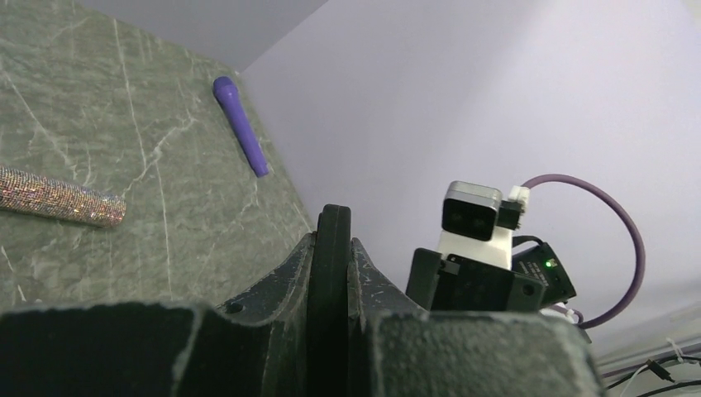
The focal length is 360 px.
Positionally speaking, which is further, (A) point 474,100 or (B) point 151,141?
(A) point 474,100

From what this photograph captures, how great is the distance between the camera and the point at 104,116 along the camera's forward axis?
49.8 centimetres

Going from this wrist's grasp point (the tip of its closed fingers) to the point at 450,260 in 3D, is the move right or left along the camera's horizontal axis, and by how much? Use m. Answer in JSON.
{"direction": "right", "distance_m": 0.088}

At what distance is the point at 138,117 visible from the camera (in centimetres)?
55.4

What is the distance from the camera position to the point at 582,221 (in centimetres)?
75.9

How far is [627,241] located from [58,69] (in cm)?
104.4

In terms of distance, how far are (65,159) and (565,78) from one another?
87.7cm

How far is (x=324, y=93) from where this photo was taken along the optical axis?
2.907ft

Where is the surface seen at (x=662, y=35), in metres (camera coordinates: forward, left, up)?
(0.690, -0.611, 0.323)

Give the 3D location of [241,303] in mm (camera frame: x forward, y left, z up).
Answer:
(78, 24, -23)

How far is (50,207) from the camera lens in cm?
35.1

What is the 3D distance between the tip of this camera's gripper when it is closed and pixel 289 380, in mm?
81

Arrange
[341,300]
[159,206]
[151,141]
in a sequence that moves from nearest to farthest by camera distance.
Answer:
[341,300], [159,206], [151,141]

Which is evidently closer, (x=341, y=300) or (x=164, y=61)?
(x=341, y=300)

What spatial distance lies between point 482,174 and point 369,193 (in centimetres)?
26.0

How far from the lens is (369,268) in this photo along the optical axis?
10.5 cm

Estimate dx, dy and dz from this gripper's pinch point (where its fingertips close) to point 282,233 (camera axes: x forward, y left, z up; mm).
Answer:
(594, 134, -51)

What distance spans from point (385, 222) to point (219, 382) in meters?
0.823

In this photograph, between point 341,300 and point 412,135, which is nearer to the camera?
point 341,300

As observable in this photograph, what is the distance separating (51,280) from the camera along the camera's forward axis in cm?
34.7

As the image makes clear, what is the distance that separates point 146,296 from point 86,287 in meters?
0.066

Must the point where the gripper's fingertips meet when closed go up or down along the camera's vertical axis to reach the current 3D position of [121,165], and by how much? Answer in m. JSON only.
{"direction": "up", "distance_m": 0.065}

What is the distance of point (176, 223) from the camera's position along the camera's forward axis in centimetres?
51.4

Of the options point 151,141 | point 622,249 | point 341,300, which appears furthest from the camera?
point 622,249

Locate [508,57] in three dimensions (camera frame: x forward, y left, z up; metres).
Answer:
(0.755, -0.339, 0.305)

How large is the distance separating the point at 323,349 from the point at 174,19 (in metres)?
0.785

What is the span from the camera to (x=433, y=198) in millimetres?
821
